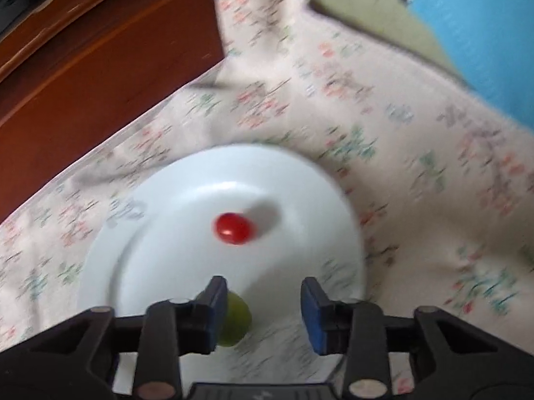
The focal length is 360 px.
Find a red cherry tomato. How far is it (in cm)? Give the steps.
Location: (232, 227)
Opposite edges: (214, 225), (254, 232)
Apparent size = sqrt((254 - 214)^2 + (232 - 225)^2) = 41 px
True size ≈ 2.6 cm
Depth = focal length * true size / apparent size = 360 * 2.6 / 41 = 22.8 cm
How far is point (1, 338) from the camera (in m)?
0.264
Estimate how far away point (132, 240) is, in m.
0.259
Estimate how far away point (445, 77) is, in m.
0.128
